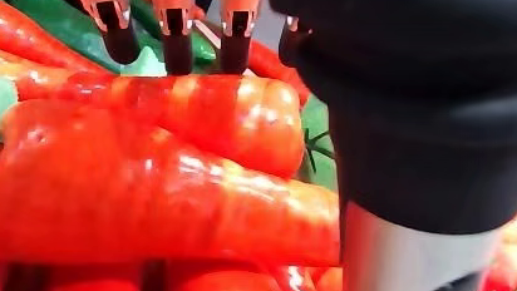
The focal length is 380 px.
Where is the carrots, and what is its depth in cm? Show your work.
Location: (147, 188)
Endpoints: (152, 258), (153, 124)
Size in the image = √((153 - 152)² + (258 - 124)²) = 134 px
Actual size ≈ 4.2 cm
Distance = focal length · actual size / size in the image = 380 · 4.2 / 134 = 11.9 cm
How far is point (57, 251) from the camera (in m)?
0.109
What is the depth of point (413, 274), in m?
0.079
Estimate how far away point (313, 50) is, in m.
0.066
